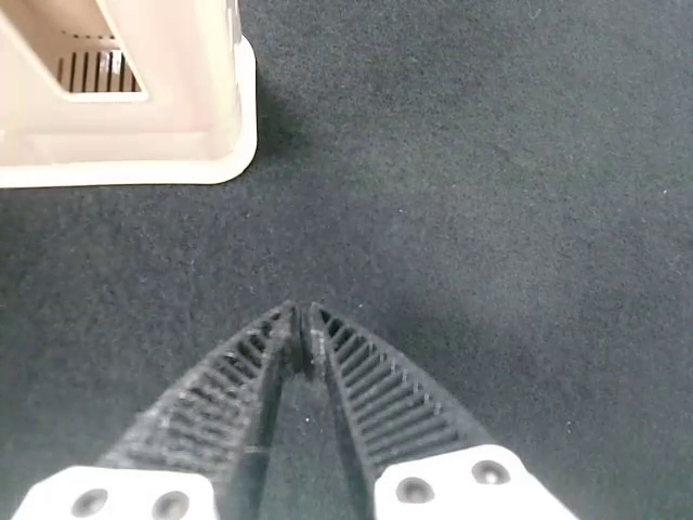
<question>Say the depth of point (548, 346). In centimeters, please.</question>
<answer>approx. 17.9 cm</answer>
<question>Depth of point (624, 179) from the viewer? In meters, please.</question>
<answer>approx. 0.199 m</answer>
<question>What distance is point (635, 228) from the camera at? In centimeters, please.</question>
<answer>approx. 19.4 cm</answer>
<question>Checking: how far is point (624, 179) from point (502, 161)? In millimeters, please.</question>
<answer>approx. 50 mm</answer>
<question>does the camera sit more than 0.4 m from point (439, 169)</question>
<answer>no</answer>
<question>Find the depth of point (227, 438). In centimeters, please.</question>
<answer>approx. 8.6 cm</answer>
